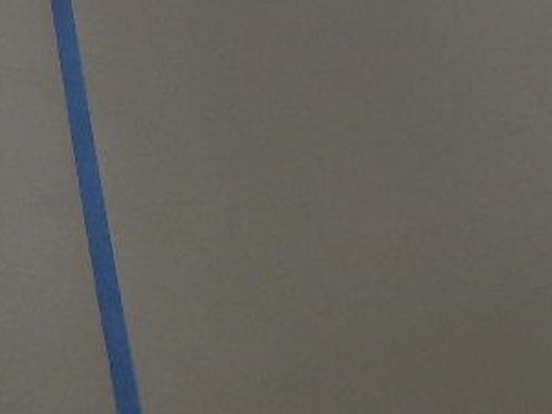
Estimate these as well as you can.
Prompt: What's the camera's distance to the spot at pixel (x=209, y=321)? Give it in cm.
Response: 36.2

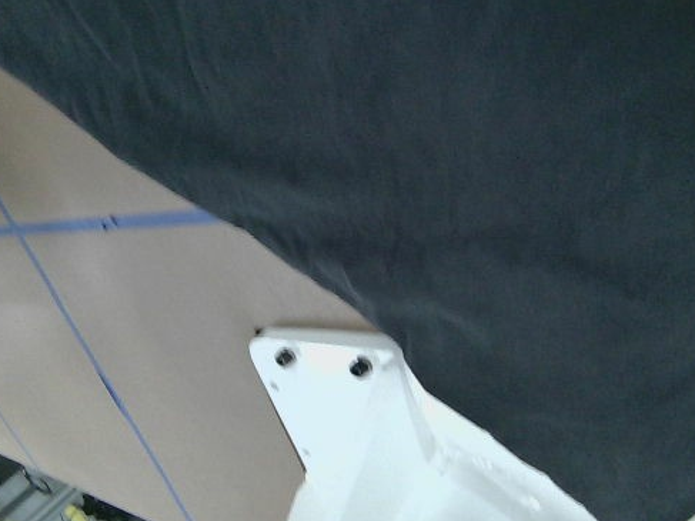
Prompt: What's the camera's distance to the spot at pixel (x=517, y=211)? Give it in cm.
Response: 27.4

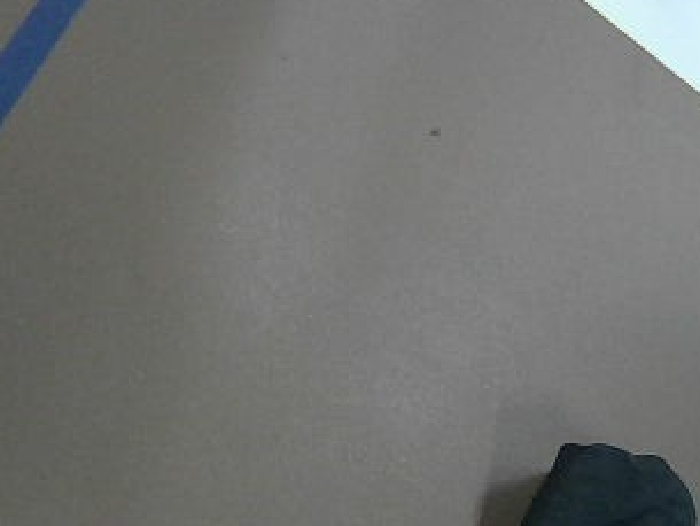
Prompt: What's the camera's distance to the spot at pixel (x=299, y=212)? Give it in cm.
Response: 32.7

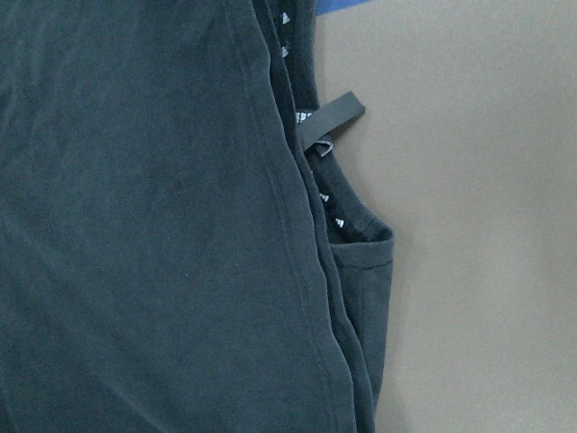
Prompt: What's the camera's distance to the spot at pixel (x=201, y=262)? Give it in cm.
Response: 28.6

